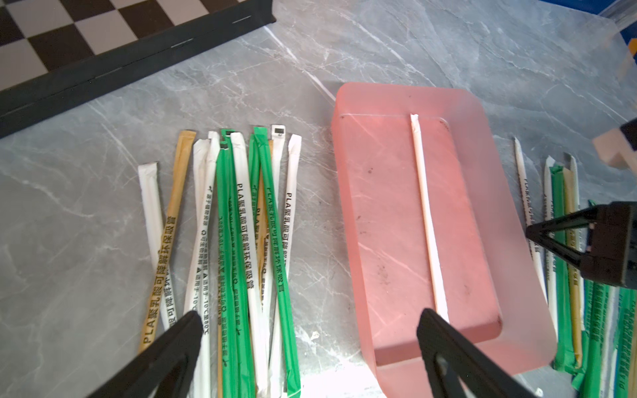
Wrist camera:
With depth held fixed, what translation aligns the gripper with the green straw at (293, 376), in cm? -> Left 1.6 cm, down 12.0 cm.
how far do the fingers have to go forward to get to the white printed straw at (434, 261)
Give it in cm. -> Roughly 12.1 cm.
what's the side-to-side gap from the fingers to the pink box at (498, 311)
Give it in cm. -> Right 20.6 cm.
In which lateral direction, left or right, does the white printed straw at (434, 261) sit relative to the gripper? -> Right.
Tell me whether the jaws would still fall short of the green straw at (293, 376) once pushed 9 cm along their axis. Yes or no? -> No.
